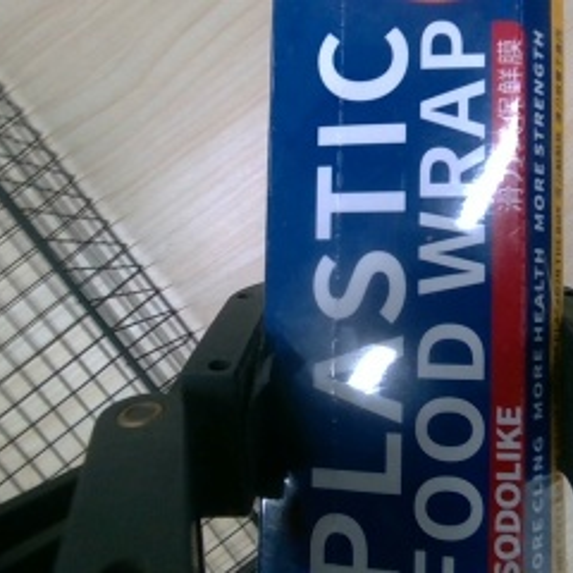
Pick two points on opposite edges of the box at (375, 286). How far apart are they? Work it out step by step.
Actual size ≈ 4.5 cm
Edges: (266, 286), (559, 286)
Size in pixels = 559 - 266 = 293 px
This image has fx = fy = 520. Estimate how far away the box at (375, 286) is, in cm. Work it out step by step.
Depth = focal length · actual size / size in pixels = 520 · 4.5 / 293 = 8.0 cm
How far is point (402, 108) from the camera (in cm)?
7.9
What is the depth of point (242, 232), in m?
0.249
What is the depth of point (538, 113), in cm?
7.7
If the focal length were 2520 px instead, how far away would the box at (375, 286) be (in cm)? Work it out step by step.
Depth = focal length · actual size / size in pixels = 2520 · 4.5 / 293 = 38.7 cm
